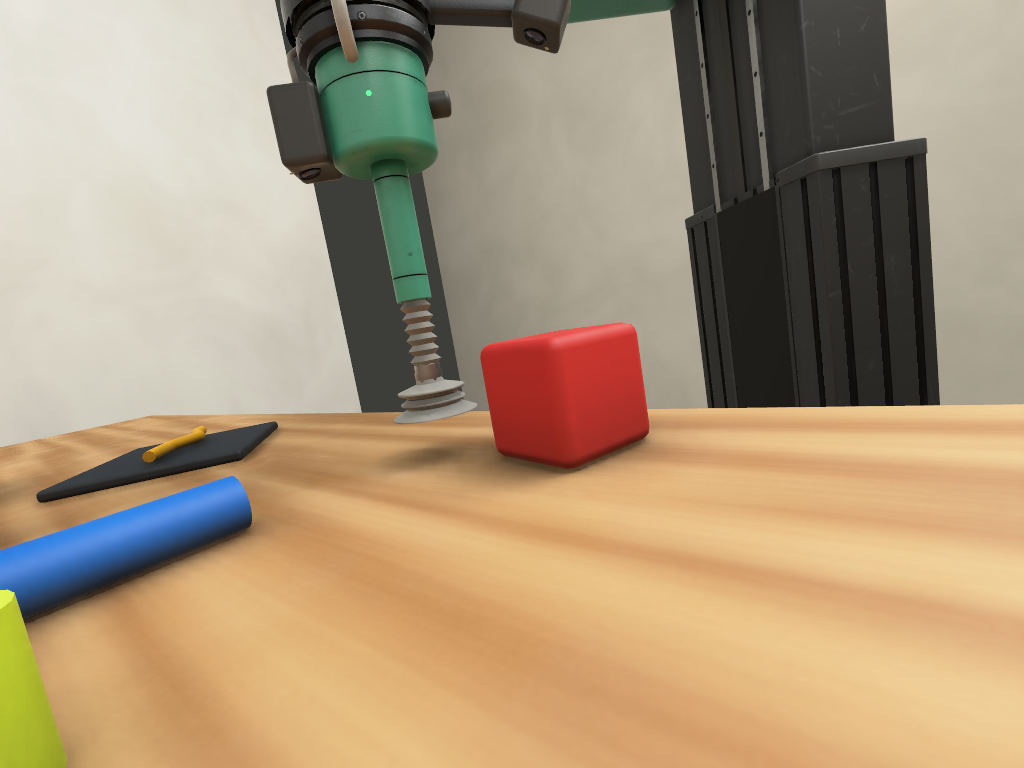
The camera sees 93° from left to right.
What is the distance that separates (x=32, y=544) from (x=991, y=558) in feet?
0.816

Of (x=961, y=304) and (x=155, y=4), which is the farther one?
(x=155, y=4)

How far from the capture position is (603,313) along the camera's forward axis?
2.287 meters

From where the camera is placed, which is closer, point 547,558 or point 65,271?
point 547,558

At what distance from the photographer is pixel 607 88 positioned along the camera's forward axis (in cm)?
206.0

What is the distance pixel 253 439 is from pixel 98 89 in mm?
1841

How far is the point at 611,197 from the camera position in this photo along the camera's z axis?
7.043ft

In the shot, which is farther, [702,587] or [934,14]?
[934,14]

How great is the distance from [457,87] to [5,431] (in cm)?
236.0

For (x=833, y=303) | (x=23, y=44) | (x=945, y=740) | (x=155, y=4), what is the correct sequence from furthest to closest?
(x=155, y=4), (x=23, y=44), (x=833, y=303), (x=945, y=740)

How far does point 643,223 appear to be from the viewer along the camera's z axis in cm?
208.0

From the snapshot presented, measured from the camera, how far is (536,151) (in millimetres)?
2338

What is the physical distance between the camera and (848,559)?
10.7 centimetres

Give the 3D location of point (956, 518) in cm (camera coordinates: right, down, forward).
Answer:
(10.6, 3.2, 11.6)

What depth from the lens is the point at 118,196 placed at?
1.541 metres

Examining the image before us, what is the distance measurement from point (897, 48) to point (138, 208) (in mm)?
2425

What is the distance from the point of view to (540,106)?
227.6 centimetres

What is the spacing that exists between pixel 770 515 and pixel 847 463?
0.048 meters

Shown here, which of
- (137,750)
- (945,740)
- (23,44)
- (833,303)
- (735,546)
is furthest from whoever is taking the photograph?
(23,44)

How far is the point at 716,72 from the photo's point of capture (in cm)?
58.4

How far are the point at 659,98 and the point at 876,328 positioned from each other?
1.837 m

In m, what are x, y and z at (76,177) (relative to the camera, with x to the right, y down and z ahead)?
(-1.312, -0.622, 1.466)

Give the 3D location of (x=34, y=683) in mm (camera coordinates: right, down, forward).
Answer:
(-80, 50, 82)
